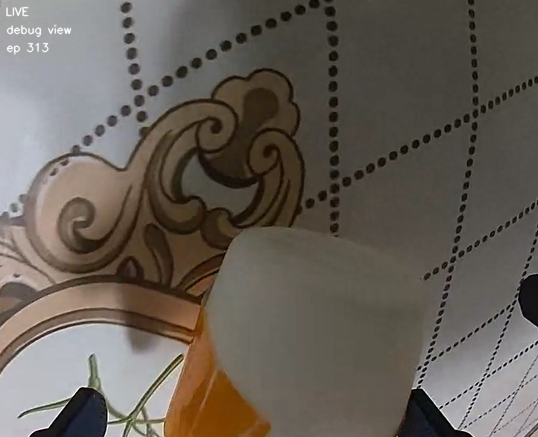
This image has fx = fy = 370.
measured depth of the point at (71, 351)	0.124 m.
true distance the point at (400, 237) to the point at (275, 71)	0.080 m.
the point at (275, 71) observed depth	0.111 m.
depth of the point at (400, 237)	0.142 m.
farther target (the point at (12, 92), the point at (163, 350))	The point at (163, 350).
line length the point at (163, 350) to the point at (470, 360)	0.172 m.
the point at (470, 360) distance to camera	0.182 m.
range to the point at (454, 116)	0.130 m.
